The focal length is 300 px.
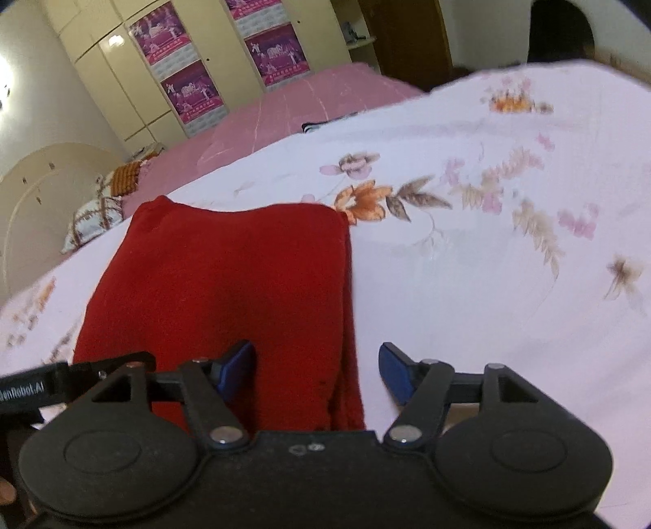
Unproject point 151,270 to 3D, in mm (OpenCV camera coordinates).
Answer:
(-112, -4, 186)

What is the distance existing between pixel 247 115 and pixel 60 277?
132.1 cm

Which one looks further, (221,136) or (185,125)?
(185,125)

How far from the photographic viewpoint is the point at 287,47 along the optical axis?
1841mm

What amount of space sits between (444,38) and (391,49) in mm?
643

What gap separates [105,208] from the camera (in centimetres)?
123.7

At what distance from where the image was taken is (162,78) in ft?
5.903

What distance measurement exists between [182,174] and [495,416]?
155.6cm

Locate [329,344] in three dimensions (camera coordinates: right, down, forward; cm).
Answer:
(0.6, 3.1, 13.8)

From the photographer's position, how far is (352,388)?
0.137 m

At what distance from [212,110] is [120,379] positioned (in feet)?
8.473

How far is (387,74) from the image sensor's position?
2416 mm

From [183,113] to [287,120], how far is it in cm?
154.7

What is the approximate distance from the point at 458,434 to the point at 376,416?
0.087 metres

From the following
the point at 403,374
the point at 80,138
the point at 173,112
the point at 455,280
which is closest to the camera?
the point at 403,374

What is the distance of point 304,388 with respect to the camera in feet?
0.412

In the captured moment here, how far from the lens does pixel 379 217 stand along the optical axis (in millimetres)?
231

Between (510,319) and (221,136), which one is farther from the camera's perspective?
(221,136)

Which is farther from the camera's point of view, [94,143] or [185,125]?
[185,125]

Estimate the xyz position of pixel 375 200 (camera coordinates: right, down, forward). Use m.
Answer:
(0.050, -0.063, 0.244)

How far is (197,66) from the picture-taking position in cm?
180.8

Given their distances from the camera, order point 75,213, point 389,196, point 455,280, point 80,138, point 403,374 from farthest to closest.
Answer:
1. point 80,138
2. point 75,213
3. point 389,196
4. point 455,280
5. point 403,374

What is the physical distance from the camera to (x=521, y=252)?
163 mm
